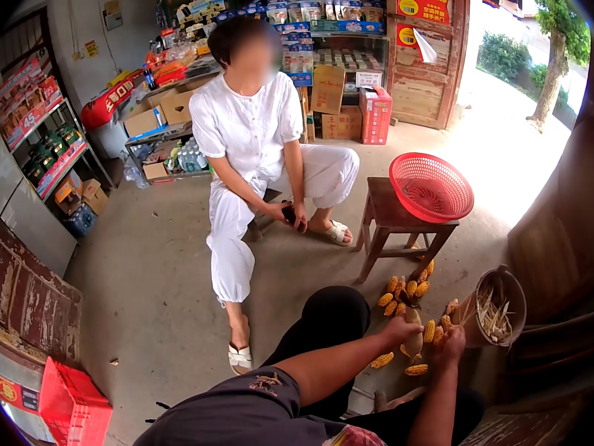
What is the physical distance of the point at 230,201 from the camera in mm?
854

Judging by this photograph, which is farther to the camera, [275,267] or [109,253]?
[109,253]

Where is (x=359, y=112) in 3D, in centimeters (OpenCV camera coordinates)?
(51.3, -89.6, 166.0)

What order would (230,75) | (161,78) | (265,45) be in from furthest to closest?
(161,78), (230,75), (265,45)

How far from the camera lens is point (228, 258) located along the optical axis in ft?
2.515

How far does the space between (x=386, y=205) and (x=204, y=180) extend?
1.435m

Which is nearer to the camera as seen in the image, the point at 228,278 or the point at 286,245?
the point at 228,278

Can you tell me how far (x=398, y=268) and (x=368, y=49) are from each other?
7.097 ft

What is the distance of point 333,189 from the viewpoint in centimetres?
93.3

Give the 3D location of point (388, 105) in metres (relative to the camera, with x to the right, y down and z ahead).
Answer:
(0.689, -0.884, 1.462)

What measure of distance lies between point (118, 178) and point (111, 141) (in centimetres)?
44.4

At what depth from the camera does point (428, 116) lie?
6.330 feet

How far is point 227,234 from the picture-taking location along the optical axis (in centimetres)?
75.9

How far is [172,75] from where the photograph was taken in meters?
1.237

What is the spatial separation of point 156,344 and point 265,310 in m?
0.626

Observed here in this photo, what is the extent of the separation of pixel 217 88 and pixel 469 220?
169.0 centimetres

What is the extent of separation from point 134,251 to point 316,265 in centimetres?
123.0

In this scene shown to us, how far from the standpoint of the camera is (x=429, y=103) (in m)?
1.784

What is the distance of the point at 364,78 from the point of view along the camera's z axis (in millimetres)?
1560

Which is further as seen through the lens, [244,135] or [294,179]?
[294,179]

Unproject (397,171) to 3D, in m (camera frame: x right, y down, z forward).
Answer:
(0.354, -0.178, 0.740)

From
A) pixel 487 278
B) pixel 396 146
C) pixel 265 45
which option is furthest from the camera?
pixel 396 146

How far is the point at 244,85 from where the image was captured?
0.697 metres
